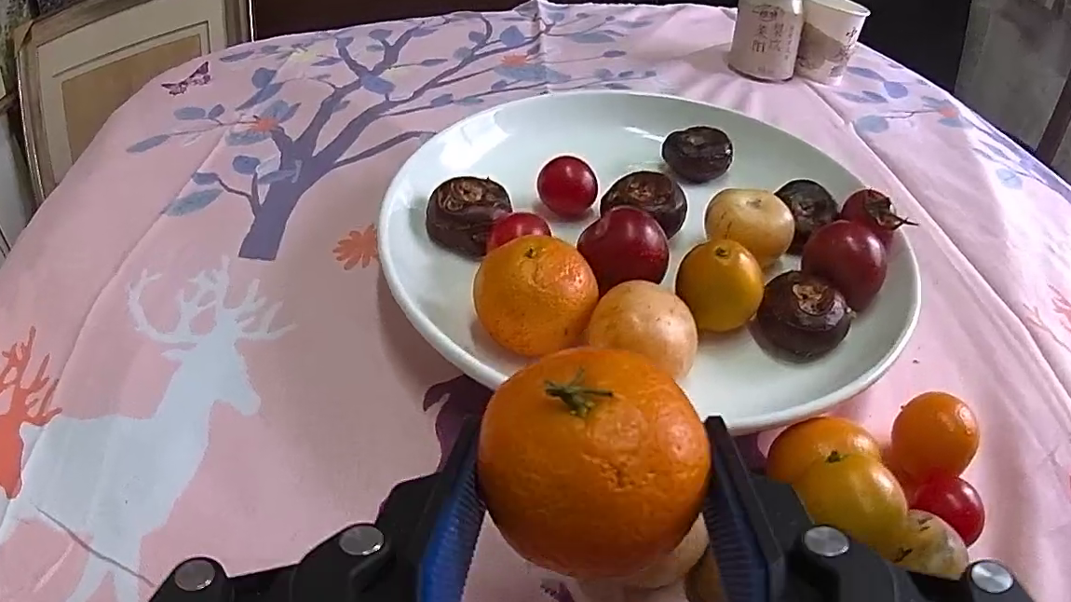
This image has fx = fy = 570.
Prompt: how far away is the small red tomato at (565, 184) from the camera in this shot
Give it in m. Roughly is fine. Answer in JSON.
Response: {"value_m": 0.28}

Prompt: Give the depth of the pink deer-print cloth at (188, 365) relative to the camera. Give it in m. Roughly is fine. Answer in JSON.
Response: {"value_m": 0.21}

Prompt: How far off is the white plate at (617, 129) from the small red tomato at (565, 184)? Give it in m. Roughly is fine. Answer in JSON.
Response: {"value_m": 0.09}

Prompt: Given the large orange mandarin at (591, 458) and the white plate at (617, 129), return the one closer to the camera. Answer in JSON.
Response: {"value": "large orange mandarin"}

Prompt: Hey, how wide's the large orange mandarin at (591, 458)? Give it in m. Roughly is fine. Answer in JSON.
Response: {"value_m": 0.04}

